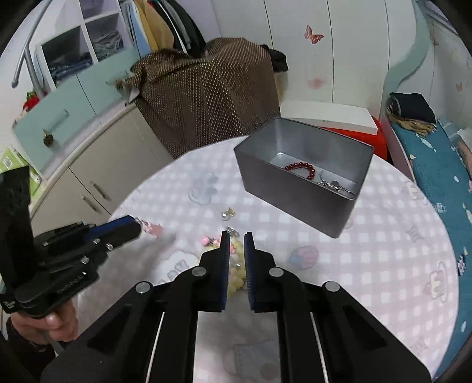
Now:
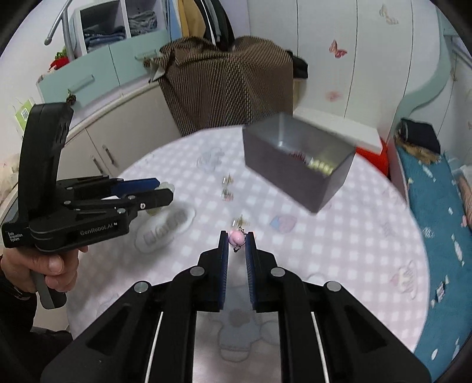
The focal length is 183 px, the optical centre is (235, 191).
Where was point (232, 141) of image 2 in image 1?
[225, 161]
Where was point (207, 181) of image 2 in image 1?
[205, 218]
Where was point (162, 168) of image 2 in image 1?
[151, 206]
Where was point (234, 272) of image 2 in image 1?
[258, 326]
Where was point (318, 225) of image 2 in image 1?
[343, 249]
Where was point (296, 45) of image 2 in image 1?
[269, 38]
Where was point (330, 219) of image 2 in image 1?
[355, 240]
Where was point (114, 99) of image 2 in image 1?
[93, 130]
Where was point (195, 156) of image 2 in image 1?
[185, 186]
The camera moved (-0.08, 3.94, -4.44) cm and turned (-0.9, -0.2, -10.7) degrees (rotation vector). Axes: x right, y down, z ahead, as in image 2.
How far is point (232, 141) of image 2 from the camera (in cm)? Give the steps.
Same point in image 1: (225, 161)
Lens distortion: small
Corrected for the turn = (225, 161) rotated by (0.9, 0.2, 10.7) degrees = (232, 157)
Disparity in y = 157 - 141 = 16 px
Pixels from centre = 157 - 191 = -34 px
Depth = (focal length * move down - pixels from centre * move ahead) / disparity = (183 * 3.94 - (-34) * (-4.44)) / 16 = (721.02 - 150.96) / 16 = 570.06 / 16 = 35.6 cm
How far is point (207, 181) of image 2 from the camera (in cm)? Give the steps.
Same point in image 1: (205, 218)
Lens distortion: small
Corrected for the turn = (205, 218) rotated by (0.9, 0.2, 10.7) degrees = (201, 209)
Disparity in y = 209 - 181 = 28 px
Pixels from centre = 209 - 191 = 18 px
Depth = (focal length * move down - pixels from centre * move ahead) / disparity = (183 * 3.94 - 18 * (-4.44)) / 28 = (721.02 - (-79.92)) / 28 = 800.94 / 28 = 28.6 cm
